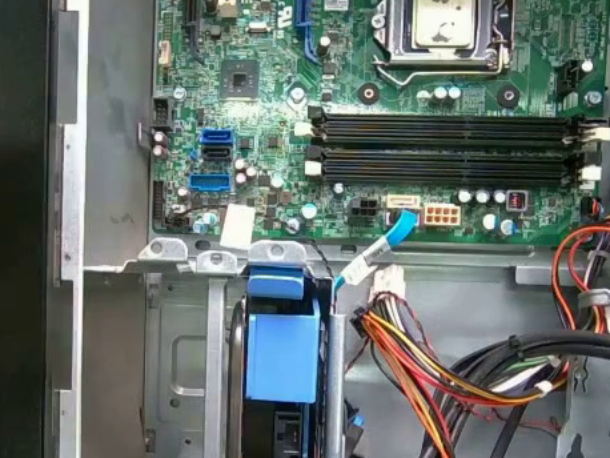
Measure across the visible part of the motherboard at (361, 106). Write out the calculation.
Physical size ≈ 25.1 cm
Opposite edges: (153, 106), (604, 106)
Apparent size = 604 − 153 = 451 px
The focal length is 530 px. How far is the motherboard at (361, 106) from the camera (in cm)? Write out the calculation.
Distance = focal length × physical size ÷ apparent size = 530 × 25.1 ÷ 451 = 29.5 cm
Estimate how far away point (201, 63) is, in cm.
30.3
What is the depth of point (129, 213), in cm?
27.6
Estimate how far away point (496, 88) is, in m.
0.290
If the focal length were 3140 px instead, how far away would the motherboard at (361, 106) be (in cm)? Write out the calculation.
Distance = focal length × physical size ÷ apparent size = 3140 × 25.1 ÷ 451 = 174.8 cm
